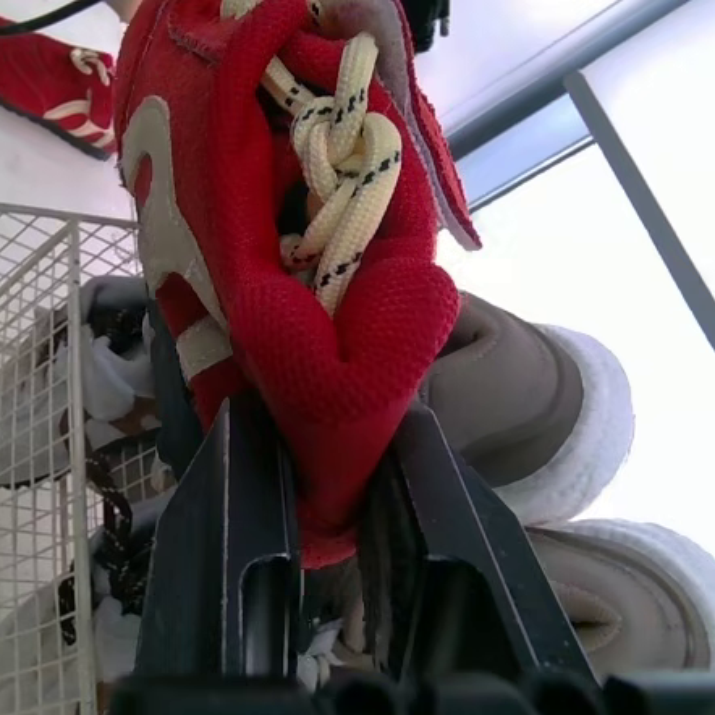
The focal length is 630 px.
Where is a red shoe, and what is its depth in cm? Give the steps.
Pixel: (52, 81)
Endpoints: (20, 113), (59, 42)
Size in pixels = sqrt((59 - 20)^2 + (113 - 42)^2) = 81 px
Actual size ≈ 6.3 cm
Depth = focal length * actual size / size in pixels = 630 * 6.3 / 81 = 49.0 cm
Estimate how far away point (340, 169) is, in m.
0.080
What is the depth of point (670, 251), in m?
0.977
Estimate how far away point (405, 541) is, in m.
0.066
